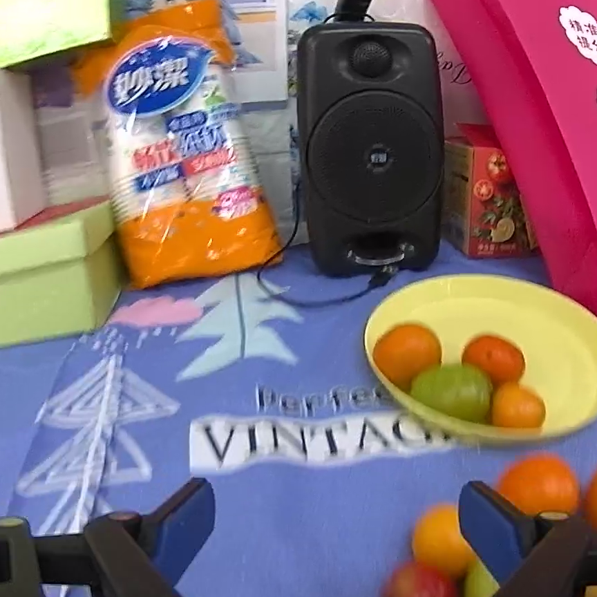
Is the black speaker on the right-hand or left-hand side of the pink bag near column 582, row 52 in this picture? Format: JSON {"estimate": "left"}
Which is it in the photo: is the pink bag near column 582, row 52 up or down from the yellow plate near column 575, row 361? Format: JSON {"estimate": "up"}
Would you say the green fruit near column 455, row 390 is narrower than 6 centimeters? Format: JSON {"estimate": true}
In this wrist photo, which way must the yellow plate near column 575, row 361 be shifted sideways to sit at the horizontal centre? Format: JSON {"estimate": "left"}
